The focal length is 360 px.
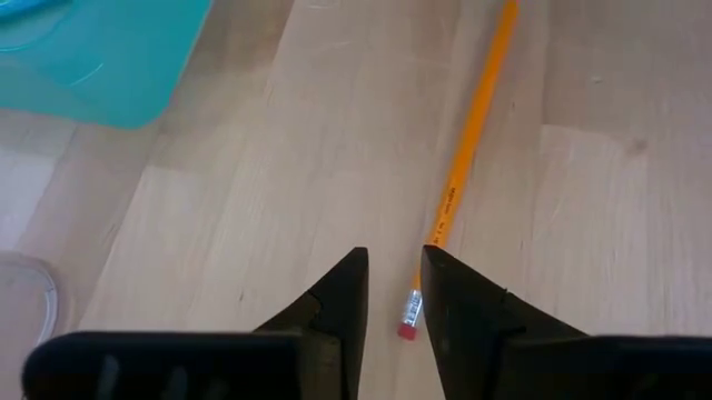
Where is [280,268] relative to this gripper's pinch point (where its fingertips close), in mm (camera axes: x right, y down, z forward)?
(-44, 9, 47)

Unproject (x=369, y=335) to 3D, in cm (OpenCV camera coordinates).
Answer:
(0.4, 5.3, 14.6)

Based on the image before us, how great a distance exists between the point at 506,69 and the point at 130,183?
0.195 m

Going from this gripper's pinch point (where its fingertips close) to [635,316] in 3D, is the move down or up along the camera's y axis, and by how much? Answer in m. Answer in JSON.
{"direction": "down", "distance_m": 0.026}

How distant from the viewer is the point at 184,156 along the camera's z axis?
0.581 ft

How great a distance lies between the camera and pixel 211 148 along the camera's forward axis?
0.583 ft

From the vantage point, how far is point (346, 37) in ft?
0.635

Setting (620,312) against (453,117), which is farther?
(453,117)

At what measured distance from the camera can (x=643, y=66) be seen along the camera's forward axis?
0.580 feet

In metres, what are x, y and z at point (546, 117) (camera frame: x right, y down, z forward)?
(0.090, -0.042, 0.172)

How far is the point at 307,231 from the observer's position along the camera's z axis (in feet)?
0.528

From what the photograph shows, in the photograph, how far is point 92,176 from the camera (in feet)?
0.579

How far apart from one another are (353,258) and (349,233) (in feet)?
0.205

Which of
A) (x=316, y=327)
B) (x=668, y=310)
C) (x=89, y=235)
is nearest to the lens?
(x=316, y=327)

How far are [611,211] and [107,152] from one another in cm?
24.1

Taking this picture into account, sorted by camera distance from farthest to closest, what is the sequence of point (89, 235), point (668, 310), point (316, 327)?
point (89, 235), point (668, 310), point (316, 327)

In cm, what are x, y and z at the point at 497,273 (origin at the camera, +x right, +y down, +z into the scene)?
(5.8, 2.9, 15.1)

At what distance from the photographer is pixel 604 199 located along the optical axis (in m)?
0.158

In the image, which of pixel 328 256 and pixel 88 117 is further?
pixel 88 117

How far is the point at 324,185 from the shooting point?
6.60 inches

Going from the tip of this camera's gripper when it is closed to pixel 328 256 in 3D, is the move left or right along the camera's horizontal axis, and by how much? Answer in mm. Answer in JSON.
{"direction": "left", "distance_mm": 23}

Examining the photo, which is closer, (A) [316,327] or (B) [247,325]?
(A) [316,327]

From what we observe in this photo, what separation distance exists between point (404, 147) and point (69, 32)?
137mm

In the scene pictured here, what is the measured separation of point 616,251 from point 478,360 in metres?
0.125

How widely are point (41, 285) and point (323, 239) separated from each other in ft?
0.417

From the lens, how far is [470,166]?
166 millimetres

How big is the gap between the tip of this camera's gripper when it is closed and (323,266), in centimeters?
5.4
